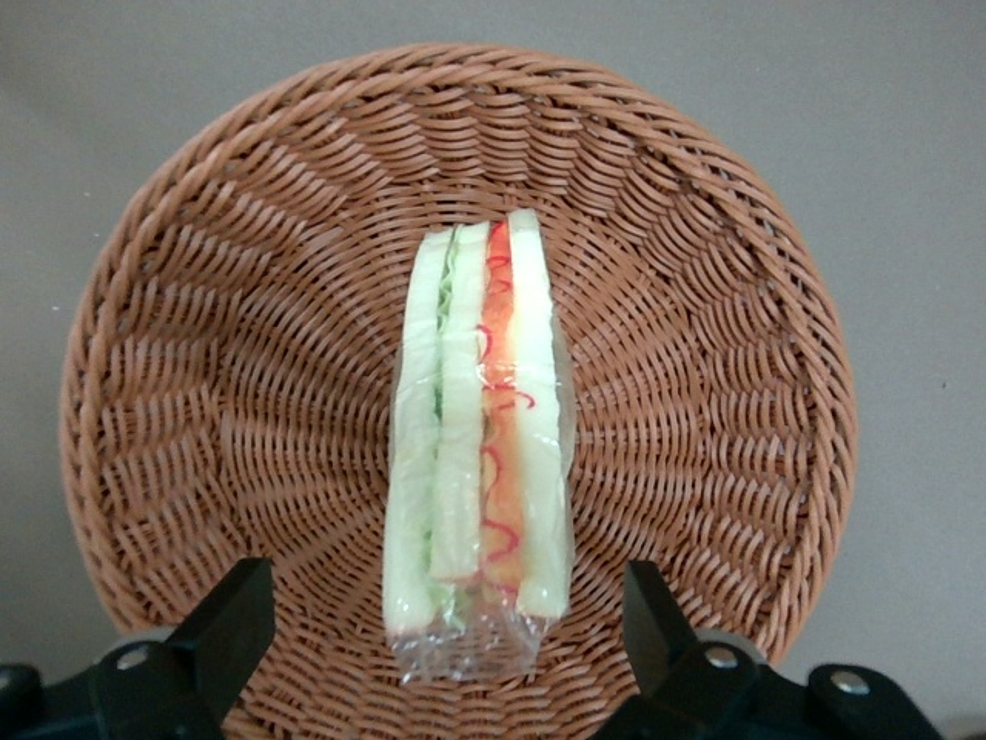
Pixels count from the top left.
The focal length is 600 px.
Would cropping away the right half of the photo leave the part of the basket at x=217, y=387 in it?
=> yes
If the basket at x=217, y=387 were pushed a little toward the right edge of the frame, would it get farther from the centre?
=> no
